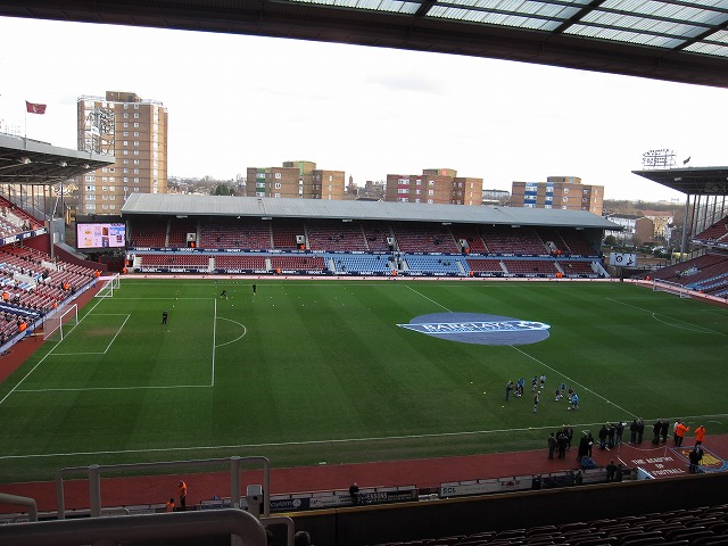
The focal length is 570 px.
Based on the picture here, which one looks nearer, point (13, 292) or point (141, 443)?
point (141, 443)

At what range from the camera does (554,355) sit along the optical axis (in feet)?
103

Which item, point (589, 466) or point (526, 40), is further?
point (589, 466)

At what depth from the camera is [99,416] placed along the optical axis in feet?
68.9

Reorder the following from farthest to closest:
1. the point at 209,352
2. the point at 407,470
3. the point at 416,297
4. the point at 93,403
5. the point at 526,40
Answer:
the point at 416,297, the point at 209,352, the point at 93,403, the point at 407,470, the point at 526,40

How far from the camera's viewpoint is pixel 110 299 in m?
41.8

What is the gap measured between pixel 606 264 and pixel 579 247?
3.70 metres

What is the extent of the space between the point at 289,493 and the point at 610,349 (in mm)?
23685

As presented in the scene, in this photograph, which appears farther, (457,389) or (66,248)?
(66,248)

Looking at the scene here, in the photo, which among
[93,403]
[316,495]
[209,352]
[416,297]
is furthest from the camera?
[416,297]

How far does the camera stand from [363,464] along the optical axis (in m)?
18.4

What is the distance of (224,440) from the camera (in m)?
19.4

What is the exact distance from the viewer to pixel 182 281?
51031 millimetres

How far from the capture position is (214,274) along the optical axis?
5528 cm

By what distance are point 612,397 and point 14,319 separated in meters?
31.1

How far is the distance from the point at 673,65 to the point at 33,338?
3196cm

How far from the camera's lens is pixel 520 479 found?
15992 millimetres

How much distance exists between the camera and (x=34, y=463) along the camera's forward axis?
689 inches

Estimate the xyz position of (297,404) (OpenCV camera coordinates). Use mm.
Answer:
(-2692, 5315, 23000)

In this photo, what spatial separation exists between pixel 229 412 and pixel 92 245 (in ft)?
120

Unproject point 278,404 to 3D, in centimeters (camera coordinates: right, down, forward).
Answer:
(-346, 530, 2294)

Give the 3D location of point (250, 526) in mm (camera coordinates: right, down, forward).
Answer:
(-435, 972, 2184)

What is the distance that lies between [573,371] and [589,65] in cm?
2050
